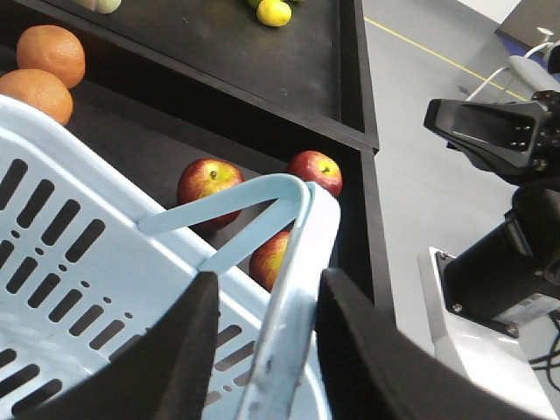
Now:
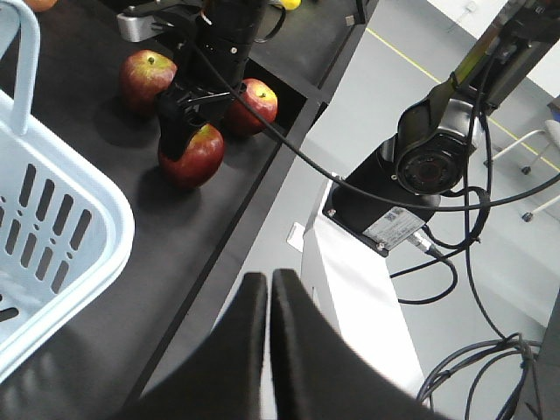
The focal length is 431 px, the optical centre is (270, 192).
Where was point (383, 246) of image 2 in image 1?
[514, 327]
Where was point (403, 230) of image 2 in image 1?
[538, 311]
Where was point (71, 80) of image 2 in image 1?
hidden
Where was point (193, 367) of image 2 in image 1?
on the gripper
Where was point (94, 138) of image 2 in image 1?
hidden
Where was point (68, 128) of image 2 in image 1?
hidden
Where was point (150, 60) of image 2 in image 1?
[213, 174]
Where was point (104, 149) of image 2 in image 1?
hidden
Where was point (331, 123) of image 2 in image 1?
hidden
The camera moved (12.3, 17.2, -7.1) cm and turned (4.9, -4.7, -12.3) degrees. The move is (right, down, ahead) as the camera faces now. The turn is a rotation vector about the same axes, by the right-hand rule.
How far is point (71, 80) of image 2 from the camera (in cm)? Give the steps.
In image 1: hidden, so can't triangulate
Depth ≈ 55.7 cm
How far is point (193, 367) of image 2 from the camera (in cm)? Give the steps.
In image 1: it moves with the camera, so can't triangulate
Depth ≈ 7.2 cm
